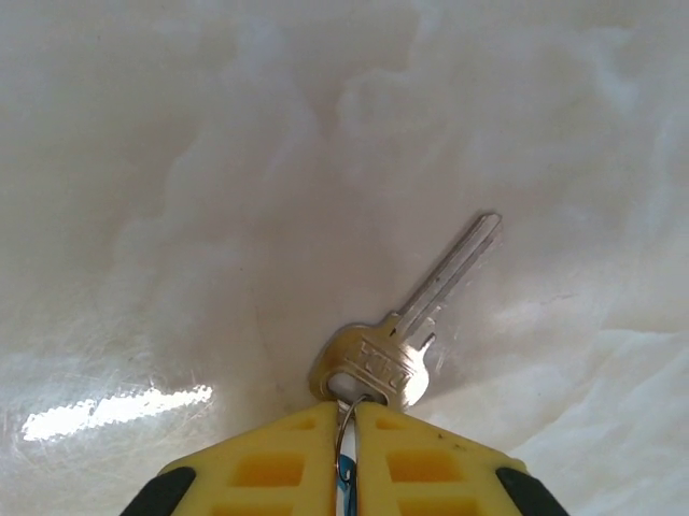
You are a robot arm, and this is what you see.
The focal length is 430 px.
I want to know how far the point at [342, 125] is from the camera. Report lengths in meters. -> 0.07
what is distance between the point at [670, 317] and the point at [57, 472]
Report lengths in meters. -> 0.15
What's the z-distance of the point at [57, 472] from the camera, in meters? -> 0.09
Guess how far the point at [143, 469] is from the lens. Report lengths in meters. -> 0.09
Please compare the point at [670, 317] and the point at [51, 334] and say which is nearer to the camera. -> point at [51, 334]
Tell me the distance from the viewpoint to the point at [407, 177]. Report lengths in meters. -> 0.08
